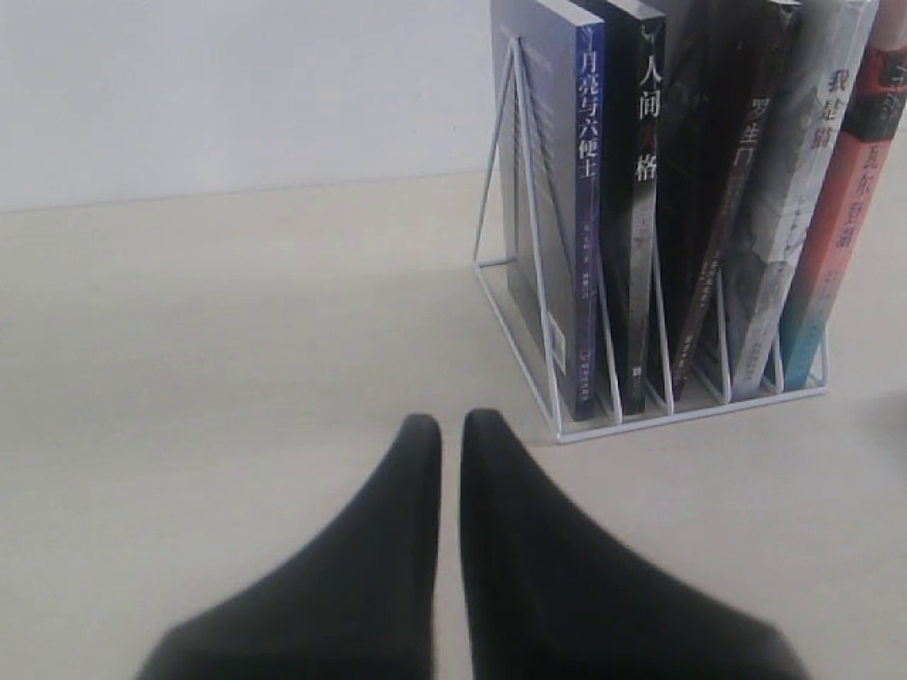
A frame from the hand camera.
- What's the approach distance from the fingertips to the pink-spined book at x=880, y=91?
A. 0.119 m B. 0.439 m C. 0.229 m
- C. 0.229 m
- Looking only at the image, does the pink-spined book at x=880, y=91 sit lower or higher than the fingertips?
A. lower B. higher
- B. higher
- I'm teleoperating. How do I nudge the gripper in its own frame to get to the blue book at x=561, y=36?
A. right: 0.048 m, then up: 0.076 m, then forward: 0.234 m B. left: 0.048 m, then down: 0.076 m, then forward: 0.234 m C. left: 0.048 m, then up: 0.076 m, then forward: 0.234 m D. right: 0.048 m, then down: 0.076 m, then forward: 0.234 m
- A. right: 0.048 m, then up: 0.076 m, then forward: 0.234 m
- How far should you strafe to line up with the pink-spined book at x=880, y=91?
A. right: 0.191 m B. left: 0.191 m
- A. right: 0.191 m
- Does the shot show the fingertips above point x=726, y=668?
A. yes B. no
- A. yes
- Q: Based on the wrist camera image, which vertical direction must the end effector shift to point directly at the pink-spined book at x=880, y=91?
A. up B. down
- A. up
